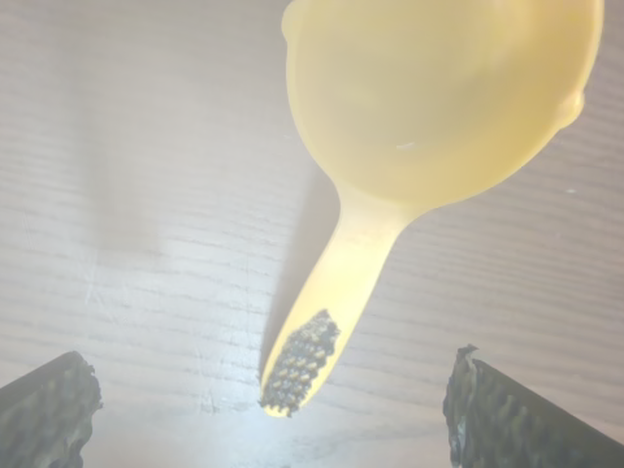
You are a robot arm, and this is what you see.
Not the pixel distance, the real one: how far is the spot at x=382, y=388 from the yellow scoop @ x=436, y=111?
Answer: 9.9 centimeters
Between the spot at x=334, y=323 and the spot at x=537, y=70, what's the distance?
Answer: 8.2 centimeters
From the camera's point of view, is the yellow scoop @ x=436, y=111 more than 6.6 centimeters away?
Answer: Yes
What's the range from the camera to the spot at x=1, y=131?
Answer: 10.6 centimeters
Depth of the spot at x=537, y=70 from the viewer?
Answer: 10.3 centimeters
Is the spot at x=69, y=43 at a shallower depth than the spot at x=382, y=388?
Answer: Yes
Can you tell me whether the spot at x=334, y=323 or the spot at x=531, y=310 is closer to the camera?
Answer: The spot at x=334, y=323
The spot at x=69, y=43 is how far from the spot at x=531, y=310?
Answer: 16.8 centimeters
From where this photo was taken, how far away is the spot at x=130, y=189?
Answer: 11.7 centimeters
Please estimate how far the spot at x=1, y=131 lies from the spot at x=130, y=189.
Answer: 3.6 centimeters
